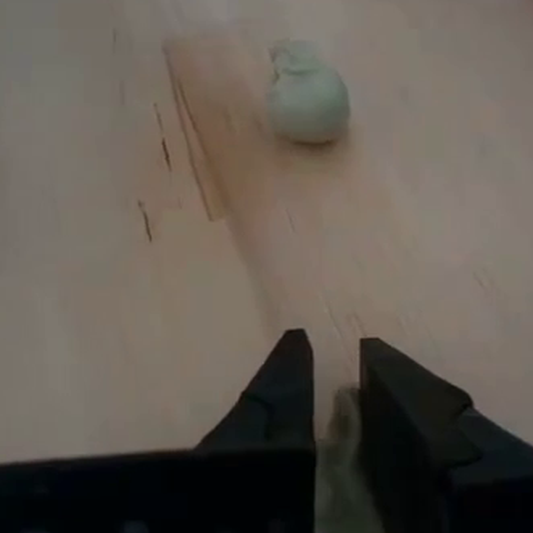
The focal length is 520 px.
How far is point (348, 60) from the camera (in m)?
0.158
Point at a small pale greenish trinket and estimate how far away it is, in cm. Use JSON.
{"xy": [306, 97], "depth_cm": 13.3}
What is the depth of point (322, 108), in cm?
13.4
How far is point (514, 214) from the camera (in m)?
0.135
